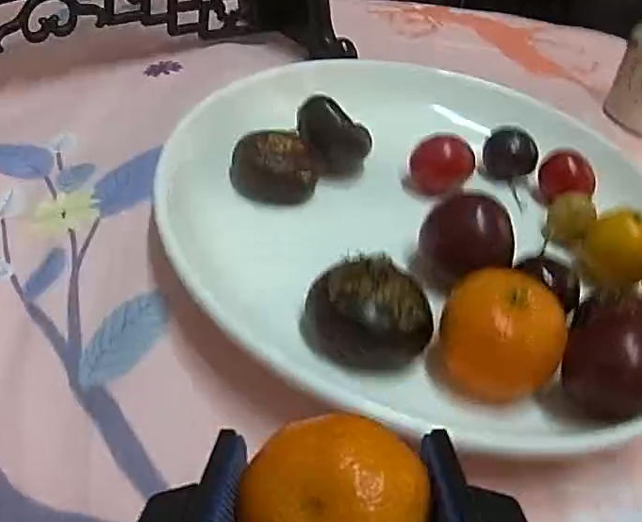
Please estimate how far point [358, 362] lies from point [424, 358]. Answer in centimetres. ~3 cm.
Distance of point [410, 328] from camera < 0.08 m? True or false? False.
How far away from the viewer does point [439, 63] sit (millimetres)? ~442 mm.
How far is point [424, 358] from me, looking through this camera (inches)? ~8 in.
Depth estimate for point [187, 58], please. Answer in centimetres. ~39 cm.
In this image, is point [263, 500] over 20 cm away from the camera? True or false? False.
